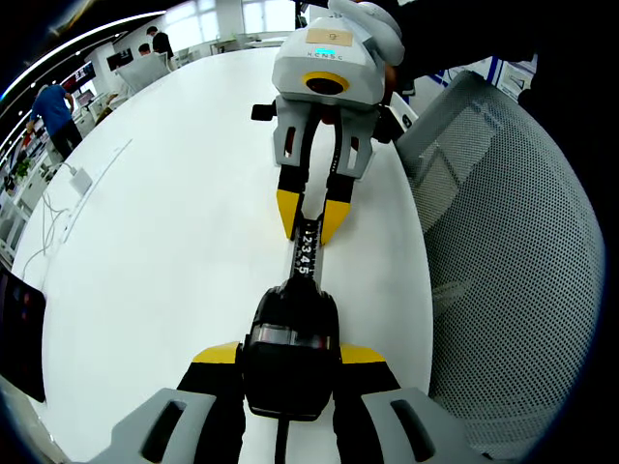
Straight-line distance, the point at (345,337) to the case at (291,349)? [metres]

0.097 m.

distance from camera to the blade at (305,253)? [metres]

0.188 m.

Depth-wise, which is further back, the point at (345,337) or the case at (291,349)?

The point at (345,337).

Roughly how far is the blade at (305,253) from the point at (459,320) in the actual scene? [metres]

0.174 m.

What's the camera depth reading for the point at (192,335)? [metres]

0.152 m.

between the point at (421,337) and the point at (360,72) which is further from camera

The point at (421,337).

